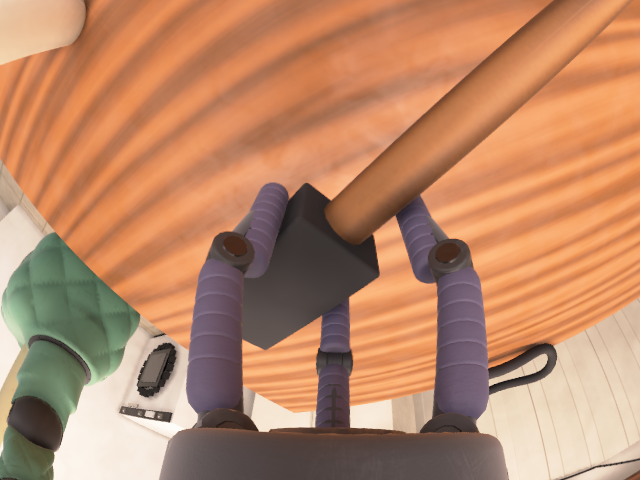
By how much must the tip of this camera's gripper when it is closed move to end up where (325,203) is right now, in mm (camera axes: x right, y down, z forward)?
(-6, -16, -8)

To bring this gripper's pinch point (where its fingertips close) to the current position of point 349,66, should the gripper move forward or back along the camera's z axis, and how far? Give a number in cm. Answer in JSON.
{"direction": "forward", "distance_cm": 6.7}

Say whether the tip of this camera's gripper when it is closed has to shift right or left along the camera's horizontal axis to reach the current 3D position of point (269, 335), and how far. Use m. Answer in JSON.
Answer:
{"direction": "left", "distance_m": 0.036}

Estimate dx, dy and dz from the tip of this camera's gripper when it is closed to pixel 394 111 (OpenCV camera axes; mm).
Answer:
(54, -108, 87)

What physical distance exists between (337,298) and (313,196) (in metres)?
0.05

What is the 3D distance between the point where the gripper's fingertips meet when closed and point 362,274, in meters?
0.02

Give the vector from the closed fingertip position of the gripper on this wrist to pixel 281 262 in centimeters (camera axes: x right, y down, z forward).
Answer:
(-2.4, 0.9, -1.6)

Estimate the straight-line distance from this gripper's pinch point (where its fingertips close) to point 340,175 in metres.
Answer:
0.14

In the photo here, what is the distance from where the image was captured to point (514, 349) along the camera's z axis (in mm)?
458

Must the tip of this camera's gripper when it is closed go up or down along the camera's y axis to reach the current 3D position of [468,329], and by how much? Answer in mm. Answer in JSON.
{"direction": "down", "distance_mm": 22}

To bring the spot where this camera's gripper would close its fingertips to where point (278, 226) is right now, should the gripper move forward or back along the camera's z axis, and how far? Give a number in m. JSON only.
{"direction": "back", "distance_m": 0.022}

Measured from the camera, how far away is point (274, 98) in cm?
21.6

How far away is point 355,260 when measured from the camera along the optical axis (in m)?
0.11

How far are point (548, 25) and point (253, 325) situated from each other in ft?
0.61

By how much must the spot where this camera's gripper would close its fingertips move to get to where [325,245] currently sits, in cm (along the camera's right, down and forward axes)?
(-0.7, 0.2, -2.2)

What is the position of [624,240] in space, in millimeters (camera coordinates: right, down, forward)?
(494, 1, 273)

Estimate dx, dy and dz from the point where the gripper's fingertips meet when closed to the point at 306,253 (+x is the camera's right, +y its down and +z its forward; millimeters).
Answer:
(-14, 5, -20)

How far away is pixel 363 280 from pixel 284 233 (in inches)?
1.53

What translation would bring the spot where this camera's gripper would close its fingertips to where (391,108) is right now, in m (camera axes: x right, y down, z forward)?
(0.051, -0.110, 0.086)

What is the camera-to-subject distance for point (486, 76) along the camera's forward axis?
73mm
